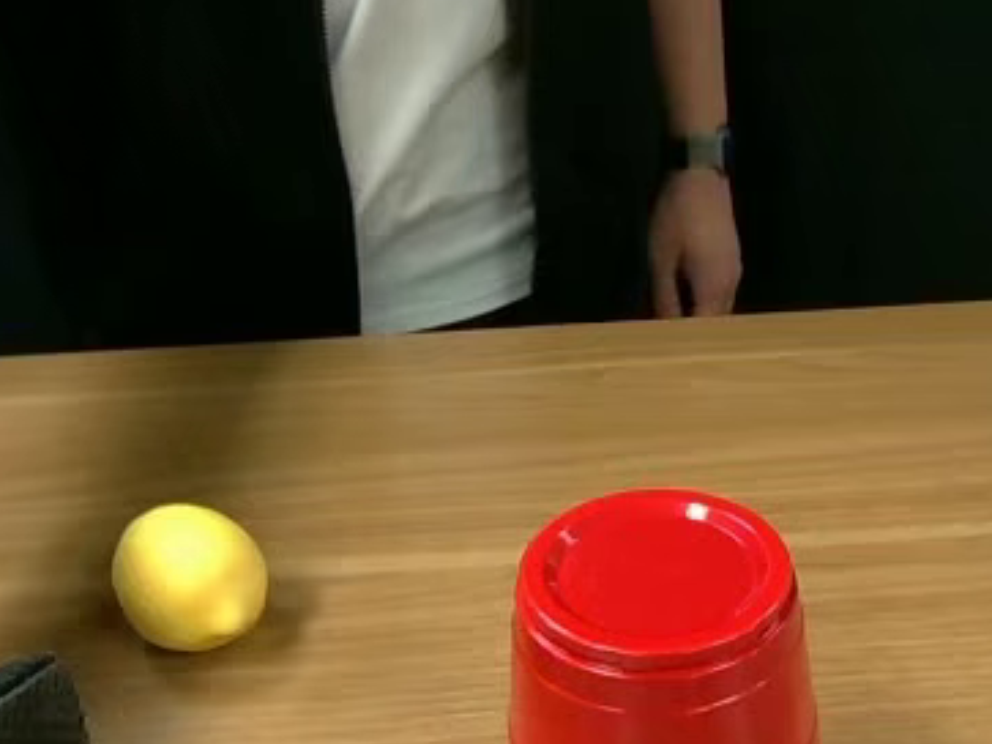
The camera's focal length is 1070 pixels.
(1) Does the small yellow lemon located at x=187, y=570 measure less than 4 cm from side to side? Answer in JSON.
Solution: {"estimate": false}
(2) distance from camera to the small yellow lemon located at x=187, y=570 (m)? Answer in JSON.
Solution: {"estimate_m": 0.378}
